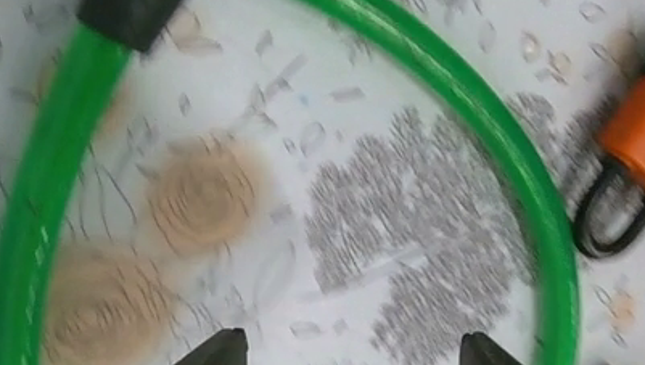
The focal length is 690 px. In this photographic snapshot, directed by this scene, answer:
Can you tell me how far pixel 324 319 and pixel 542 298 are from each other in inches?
3.18

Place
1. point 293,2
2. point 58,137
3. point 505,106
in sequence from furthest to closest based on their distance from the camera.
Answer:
point 505,106, point 293,2, point 58,137

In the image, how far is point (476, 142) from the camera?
209 millimetres

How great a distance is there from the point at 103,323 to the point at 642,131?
0.551 feet

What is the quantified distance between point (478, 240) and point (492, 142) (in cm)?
3.4

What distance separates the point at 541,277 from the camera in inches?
9.10

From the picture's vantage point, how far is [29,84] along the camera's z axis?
0.161 metres

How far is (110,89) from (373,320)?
104mm

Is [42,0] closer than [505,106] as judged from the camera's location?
Yes

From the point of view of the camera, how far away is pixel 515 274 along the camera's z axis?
0.750 ft

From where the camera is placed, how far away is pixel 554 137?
220 mm

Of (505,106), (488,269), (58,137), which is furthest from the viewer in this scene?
(488,269)

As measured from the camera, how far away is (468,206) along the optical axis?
0.214 m

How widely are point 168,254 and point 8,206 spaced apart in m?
0.040

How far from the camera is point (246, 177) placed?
7.29 inches

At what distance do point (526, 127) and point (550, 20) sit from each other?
32 millimetres

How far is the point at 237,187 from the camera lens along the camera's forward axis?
185 millimetres

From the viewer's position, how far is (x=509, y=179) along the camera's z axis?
0.213 m

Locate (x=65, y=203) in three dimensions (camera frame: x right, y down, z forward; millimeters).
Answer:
(-58, 5, 161)

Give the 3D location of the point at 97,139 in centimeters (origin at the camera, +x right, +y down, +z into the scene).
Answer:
(-5.3, -1.0, 16.9)

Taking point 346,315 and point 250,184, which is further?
point 346,315

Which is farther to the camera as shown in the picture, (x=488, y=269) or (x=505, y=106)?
(x=488, y=269)

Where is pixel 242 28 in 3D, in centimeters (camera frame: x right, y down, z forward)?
(-1.9, -3.7, 17.6)
